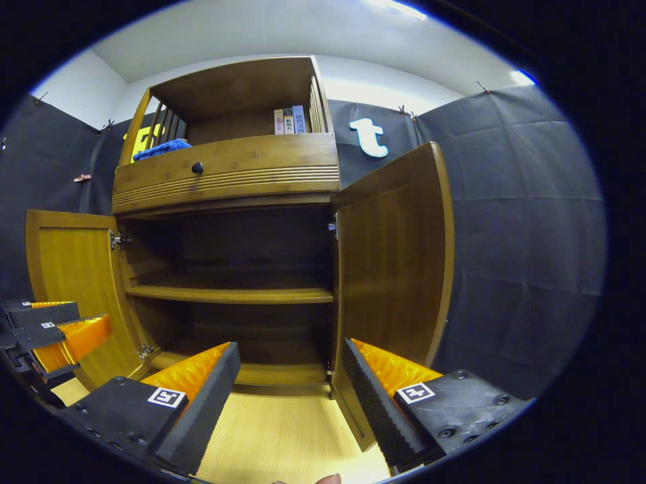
Out of point <387, 336> and point <272, 229>, the one further from the camera is point <272, 229>.
Out of point <142, 130> and point <377, 181>, the one further from the camera is point <142, 130>.
Out of point <279, 227> and point <345, 327>, the one further from the camera is point <279, 227>.
The depth at point <346, 168> is 994 millimetres.
